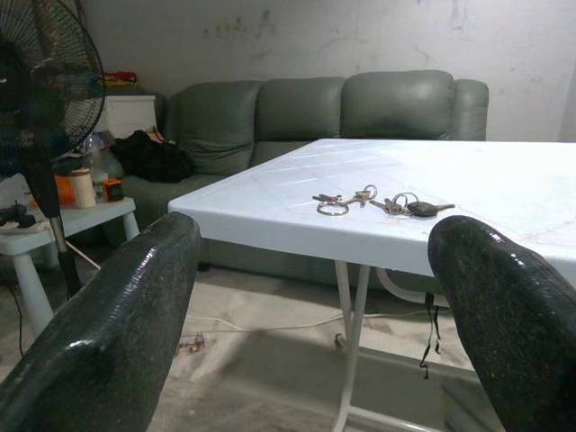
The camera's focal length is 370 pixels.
Please report the distance between the lens and the point at 349,412. I need it in centimeters.
=> 86.6
Please report the distance between the lens and the point at 544,337. I need it in centimeters.
=> 6.1
Please report the distance between the lens and the point at 562,214. I need it in centimeters.
=> 44.9
Please report the distance between the lens and the point at 40,67. I need it in centimeters.
=> 85.7
Please report the distance between the lens and the point at 499,251. I need it in centimeters.
=> 7.6
Please report the distance between the lens and the point at 31,122. I need it in centimeters.
=> 90.2
Tell me the distance from the camera to the point at 539,370. I need it in centimeters.
=> 6.2
Find the distance between the point at 539,370 and the point at 40,67. I need it in centimeters.
=> 107.5
